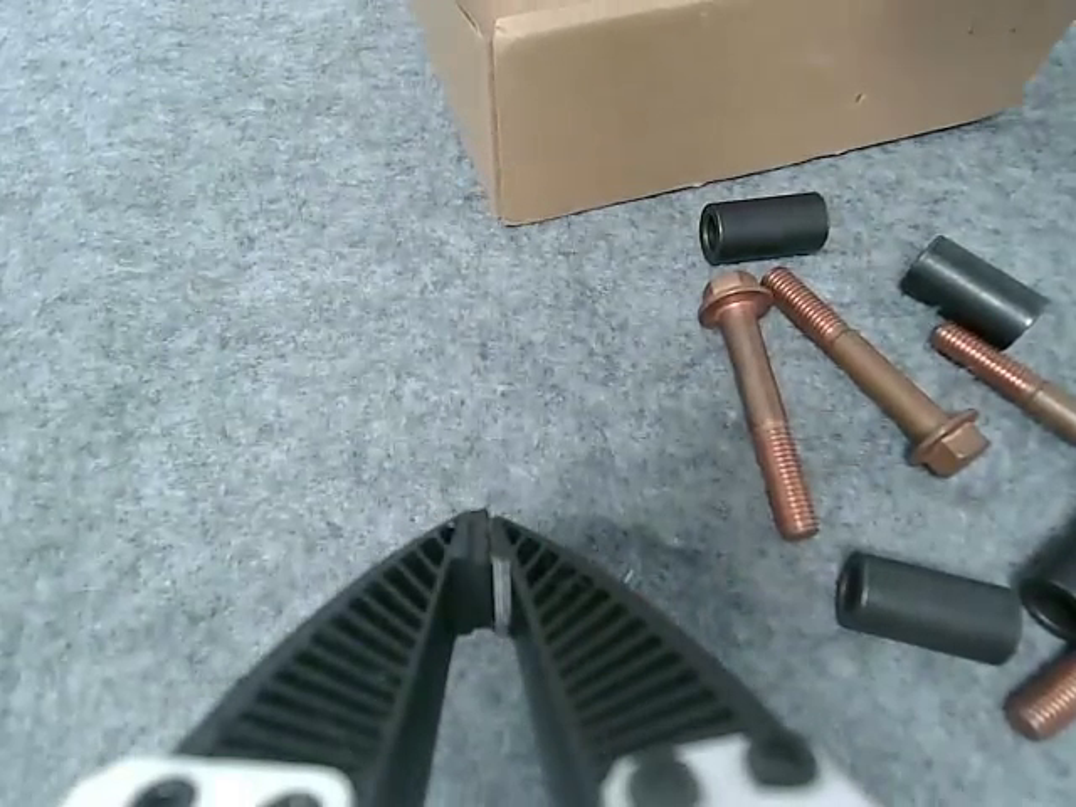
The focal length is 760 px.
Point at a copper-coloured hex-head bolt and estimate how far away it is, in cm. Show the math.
Pixel: (947, 441)
Edge pixels: (790, 320), (974, 459)
Apparent size = sqrt((974 - 790)^2 + (459 - 320)^2) = 231 px
Physical size ≈ 6.1 cm
Distance from the camera = focal length * physical size / apparent size = 760 * 6.1 / 231 = 20.1 cm
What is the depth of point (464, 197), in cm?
25.0
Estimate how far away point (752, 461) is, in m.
0.202
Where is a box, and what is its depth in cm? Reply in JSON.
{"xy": [589, 101], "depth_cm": 20.8}
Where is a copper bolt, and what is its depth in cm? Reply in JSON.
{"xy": [1002, 374], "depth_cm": 20.8}
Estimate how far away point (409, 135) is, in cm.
26.5
